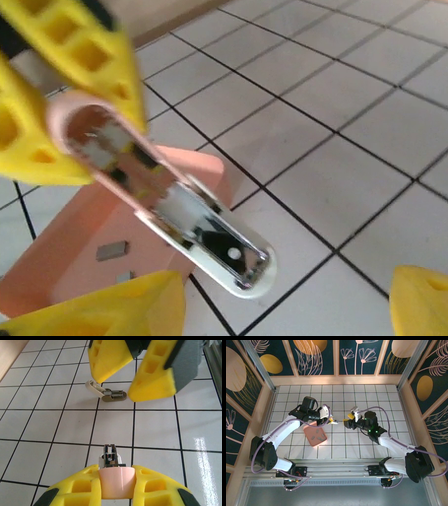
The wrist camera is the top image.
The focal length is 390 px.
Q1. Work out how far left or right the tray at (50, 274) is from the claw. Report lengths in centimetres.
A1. Left: 19.8 cm

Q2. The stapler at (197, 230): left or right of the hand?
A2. Left

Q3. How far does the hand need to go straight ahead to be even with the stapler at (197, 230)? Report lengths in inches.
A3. 2.5 in

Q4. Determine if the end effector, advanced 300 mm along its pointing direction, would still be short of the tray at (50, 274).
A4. No

